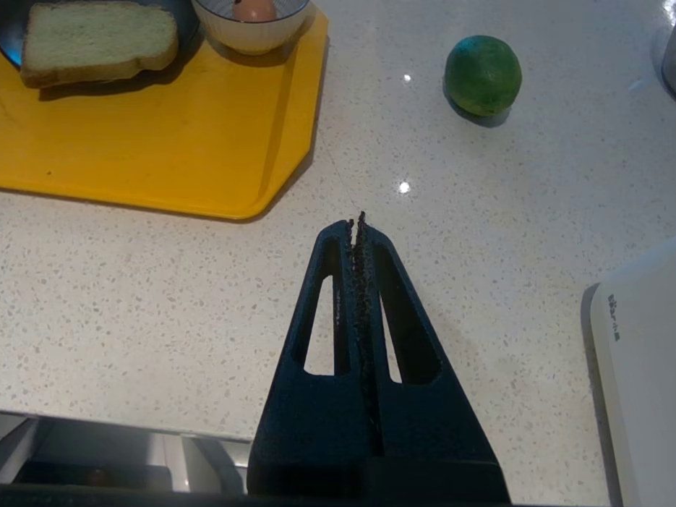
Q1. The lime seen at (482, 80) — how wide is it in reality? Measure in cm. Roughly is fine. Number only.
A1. 7

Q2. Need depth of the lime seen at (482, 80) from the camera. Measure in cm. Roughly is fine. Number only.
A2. 42

